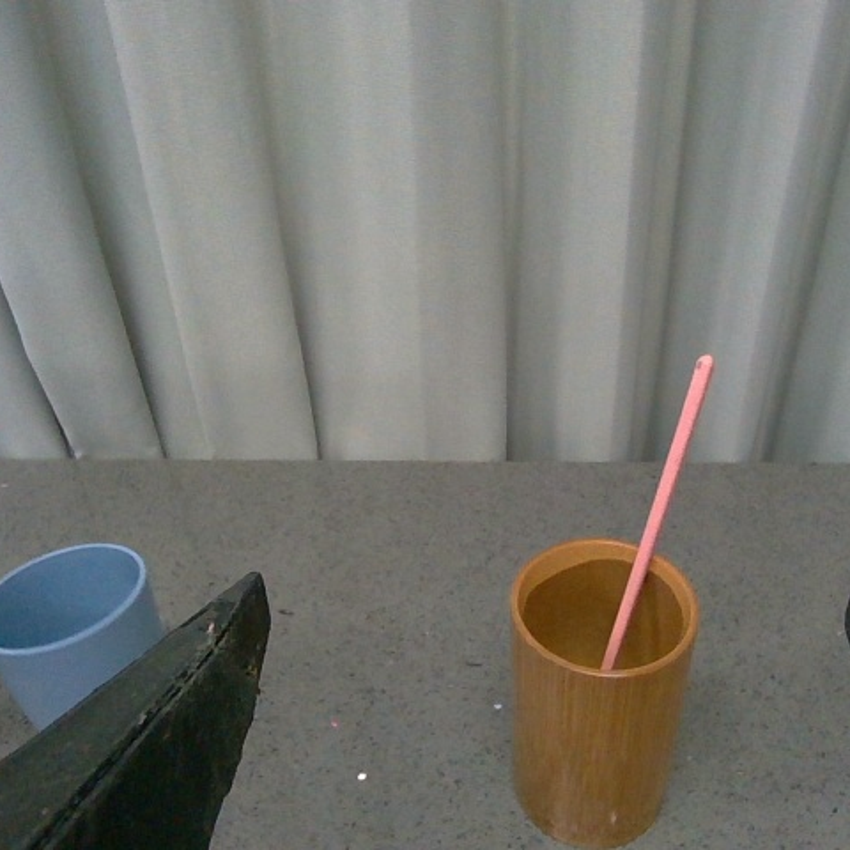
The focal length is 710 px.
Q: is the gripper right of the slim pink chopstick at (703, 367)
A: no
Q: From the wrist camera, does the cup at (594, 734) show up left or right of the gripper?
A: right
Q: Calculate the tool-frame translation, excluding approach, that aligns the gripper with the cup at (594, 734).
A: right by 3.6 cm, down by 18.2 cm
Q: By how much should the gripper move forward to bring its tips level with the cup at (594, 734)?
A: 11.3 cm
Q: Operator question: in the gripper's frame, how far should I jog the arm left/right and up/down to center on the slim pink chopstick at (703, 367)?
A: right by 7.8 cm, down by 4.7 cm
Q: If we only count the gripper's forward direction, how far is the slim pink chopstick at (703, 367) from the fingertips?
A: 17.9 cm
